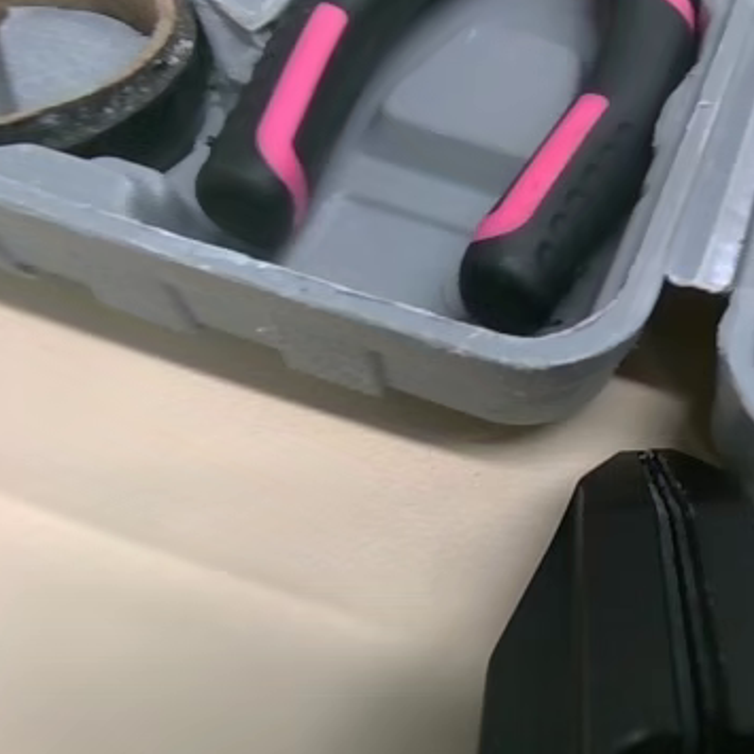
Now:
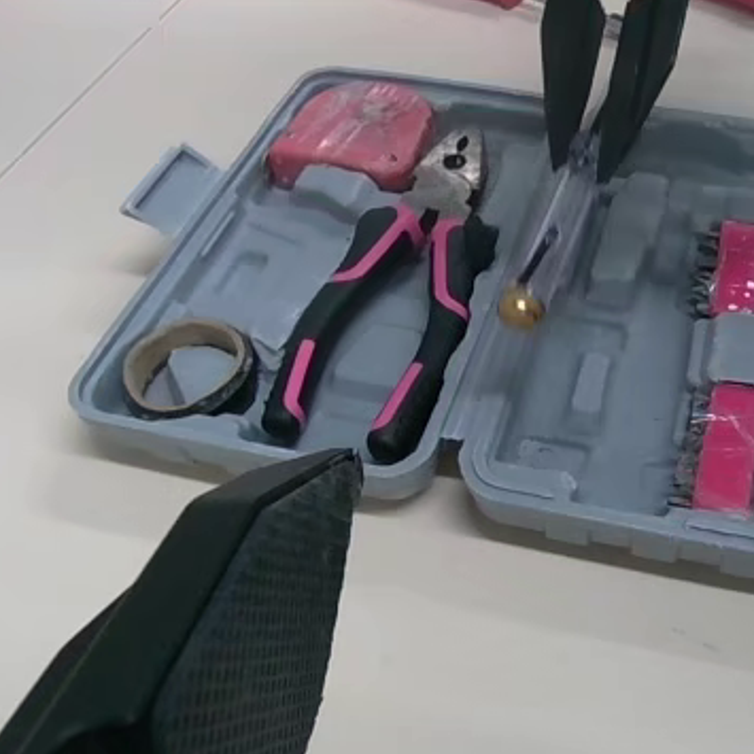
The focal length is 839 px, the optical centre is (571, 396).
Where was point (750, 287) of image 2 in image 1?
out of view
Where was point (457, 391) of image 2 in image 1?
[699, 175]
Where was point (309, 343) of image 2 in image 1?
[333, 12]
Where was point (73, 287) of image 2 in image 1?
out of view
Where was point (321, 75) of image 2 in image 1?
out of view
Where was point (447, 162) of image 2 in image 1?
out of view
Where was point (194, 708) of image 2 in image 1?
on the gripper
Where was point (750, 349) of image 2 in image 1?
out of view
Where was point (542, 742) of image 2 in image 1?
out of view
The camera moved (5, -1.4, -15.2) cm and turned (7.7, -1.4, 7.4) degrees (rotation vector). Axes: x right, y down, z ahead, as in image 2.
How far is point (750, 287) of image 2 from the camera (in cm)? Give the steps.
In image 1: out of view, so can't triangulate
Depth: about 28.8 cm
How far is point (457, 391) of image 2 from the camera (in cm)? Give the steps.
In image 1: (699, 175)
Lens distortion: small
Without the rotation = (699, 175) rotated by (-7.7, 1.4, -7.4) degrees = (695, 276)
Shift in x = 695 - 457 = 238 px
Pixels from centre = 695 - 571 = 124 px
Depth = (focal length * move right - pixels from centre * move ahead) / shift = (839 * 5 - 124 * (-15.2)) / 238 = (4195 - (-1884.8)) / 238 = 6079.8 / 238 = 25.5 cm
